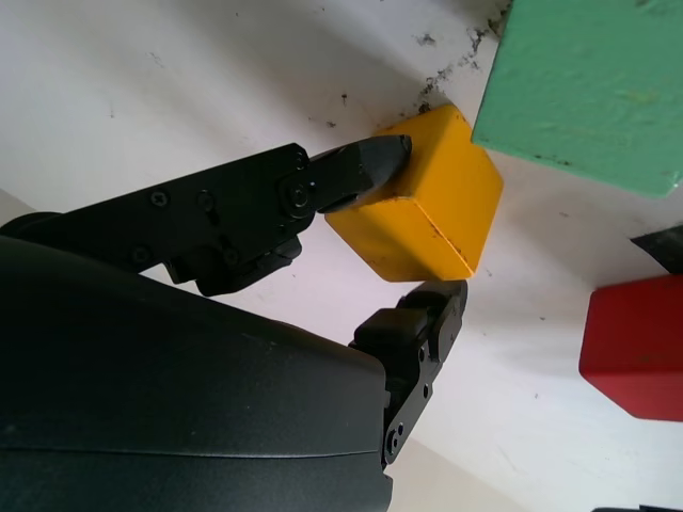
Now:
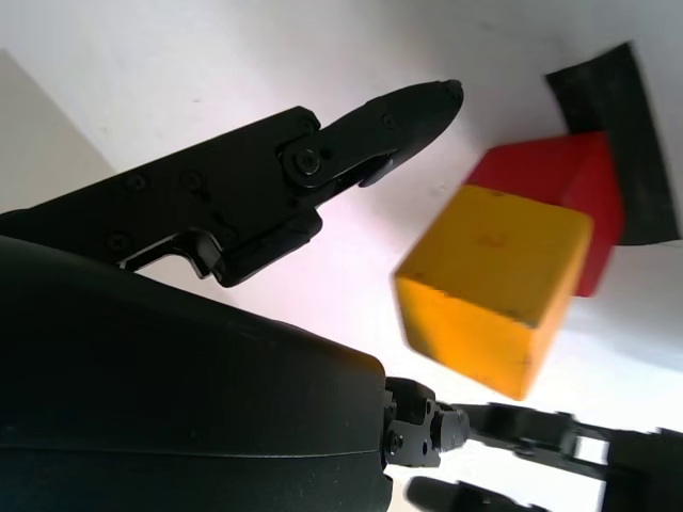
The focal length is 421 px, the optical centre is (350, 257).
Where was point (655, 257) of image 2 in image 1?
out of view
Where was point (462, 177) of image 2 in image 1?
[566, 309]
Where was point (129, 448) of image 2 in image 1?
on the gripper
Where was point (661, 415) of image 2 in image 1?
out of view
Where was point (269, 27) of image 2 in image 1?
hidden
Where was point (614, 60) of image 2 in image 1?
out of view
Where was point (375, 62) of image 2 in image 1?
hidden
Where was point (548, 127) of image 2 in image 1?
[645, 271]
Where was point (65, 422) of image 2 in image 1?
on the gripper
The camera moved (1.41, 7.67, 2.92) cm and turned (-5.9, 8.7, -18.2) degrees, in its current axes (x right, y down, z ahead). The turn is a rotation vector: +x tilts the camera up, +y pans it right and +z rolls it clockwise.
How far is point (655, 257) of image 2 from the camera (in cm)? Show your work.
In image 1: out of view, so can't triangulate
Depth ~ 17.3 cm
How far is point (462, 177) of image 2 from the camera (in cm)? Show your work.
In image 1: (566, 309)
Lens distortion: small
Corrected for the turn = (566, 309) rotated by (5.9, -8.7, 18.2) degrees = (471, 315)
Shift in y = 315 - 177 = 138 px
Pixels from centre = 315 - 257 = 58 px
Depth = (focal length * move down - pixels from centre * move ahead) / shift = (421 * 7.67 - 58 * 2.92) / 138 = (3229.07 - 169.36) / 138 = 3059.71 / 138 = 22.2 cm
